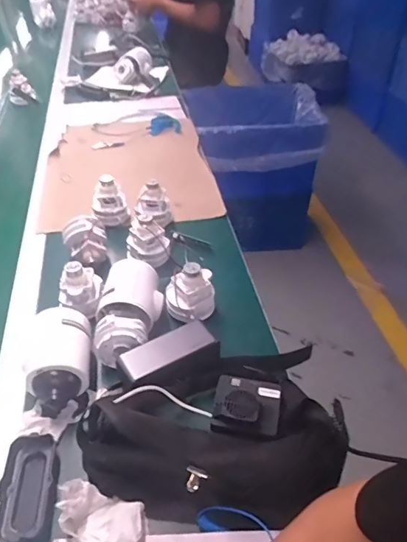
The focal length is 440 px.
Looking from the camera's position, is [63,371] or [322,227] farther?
[322,227]

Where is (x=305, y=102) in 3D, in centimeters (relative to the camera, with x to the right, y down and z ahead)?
(43.1, -71.0, 192.9)

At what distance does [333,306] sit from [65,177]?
1254 mm

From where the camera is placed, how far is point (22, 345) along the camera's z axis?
0.595m

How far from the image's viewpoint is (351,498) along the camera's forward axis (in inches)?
15.91

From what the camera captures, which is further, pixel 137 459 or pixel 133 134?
pixel 133 134

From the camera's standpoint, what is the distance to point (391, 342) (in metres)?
1.712

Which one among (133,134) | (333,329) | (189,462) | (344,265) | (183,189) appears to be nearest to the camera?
(189,462)

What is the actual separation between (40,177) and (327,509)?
917mm

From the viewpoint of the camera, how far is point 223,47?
1.804m

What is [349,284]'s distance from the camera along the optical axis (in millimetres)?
1972

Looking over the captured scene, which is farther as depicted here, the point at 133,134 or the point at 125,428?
the point at 133,134

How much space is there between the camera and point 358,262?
2.033 m

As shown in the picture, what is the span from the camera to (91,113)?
1332mm

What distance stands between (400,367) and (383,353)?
0.093 m

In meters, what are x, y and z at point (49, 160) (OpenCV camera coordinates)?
(-0.370, -0.263, 1.067)

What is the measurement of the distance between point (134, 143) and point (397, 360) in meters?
1.219

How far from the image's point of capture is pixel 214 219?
2.878 feet

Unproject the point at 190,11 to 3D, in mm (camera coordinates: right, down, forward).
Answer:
(-50, -973, 1718)

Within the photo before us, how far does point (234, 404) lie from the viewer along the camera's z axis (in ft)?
1.675

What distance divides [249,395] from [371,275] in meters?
1.541

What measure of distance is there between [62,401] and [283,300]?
140.3cm

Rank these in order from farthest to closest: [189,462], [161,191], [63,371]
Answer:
[161,191] → [63,371] → [189,462]
